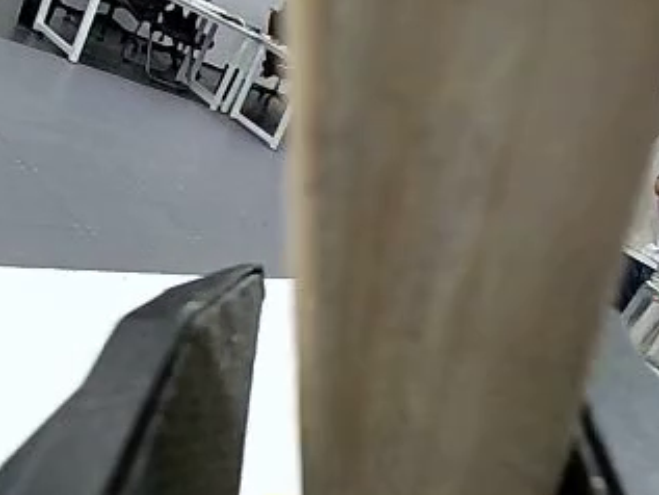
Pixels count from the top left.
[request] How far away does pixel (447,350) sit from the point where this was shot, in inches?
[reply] Roughly 2.1 in from the viewpoint.
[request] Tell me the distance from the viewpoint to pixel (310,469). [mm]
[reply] I'd say 63 mm.
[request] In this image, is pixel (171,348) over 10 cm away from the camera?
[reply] no
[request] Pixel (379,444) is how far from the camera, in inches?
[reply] Pixel (379,444) sits about 2.3 in away.
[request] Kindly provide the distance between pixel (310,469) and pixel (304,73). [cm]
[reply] 3.8 cm or so.
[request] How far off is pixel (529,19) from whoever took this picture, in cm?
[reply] It's about 4.6 cm away.
